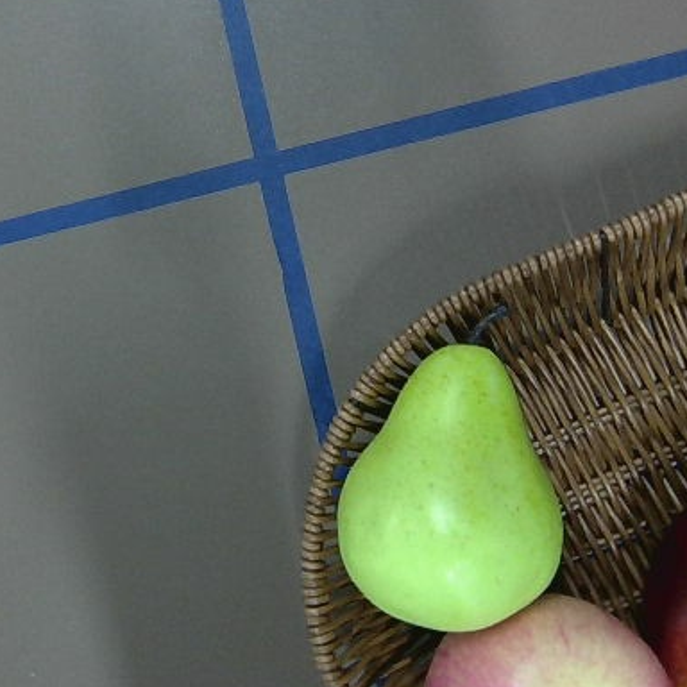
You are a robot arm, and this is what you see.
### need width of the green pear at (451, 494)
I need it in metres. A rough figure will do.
The green pear at (451, 494) is roughly 0.07 m across.

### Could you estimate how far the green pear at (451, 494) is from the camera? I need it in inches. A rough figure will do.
The green pear at (451, 494) appears at a camera distance of 10 in.

